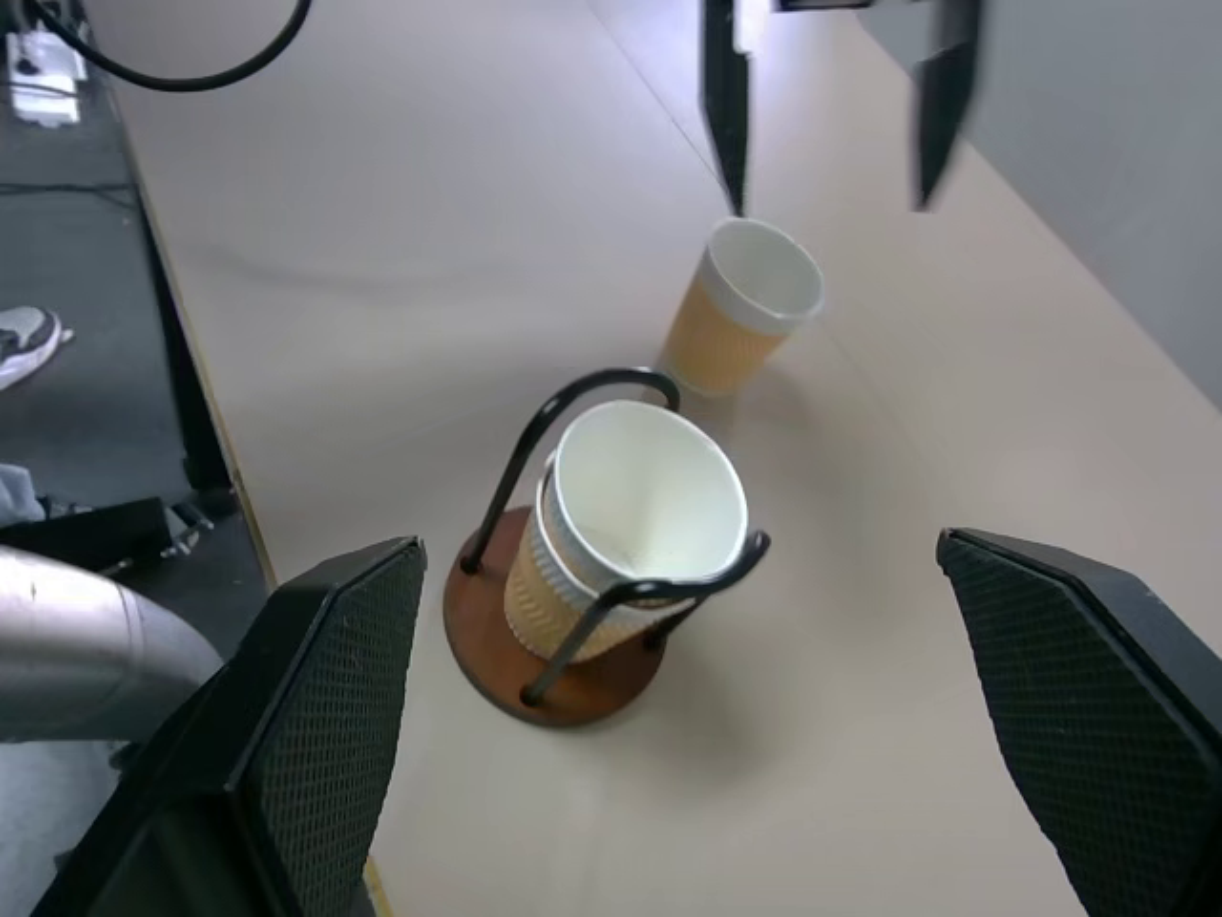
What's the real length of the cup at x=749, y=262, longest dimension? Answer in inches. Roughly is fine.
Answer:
I make the cup at x=749, y=262 about 4 inches.
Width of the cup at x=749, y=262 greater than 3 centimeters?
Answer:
yes
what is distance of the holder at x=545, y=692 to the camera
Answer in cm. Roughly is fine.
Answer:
The depth is 32 centimeters.
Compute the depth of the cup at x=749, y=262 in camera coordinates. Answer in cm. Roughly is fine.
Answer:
The camera is 43 centimeters from the cup at x=749, y=262.
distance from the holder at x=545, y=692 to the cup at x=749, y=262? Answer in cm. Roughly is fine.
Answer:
It comes to 26 centimeters.
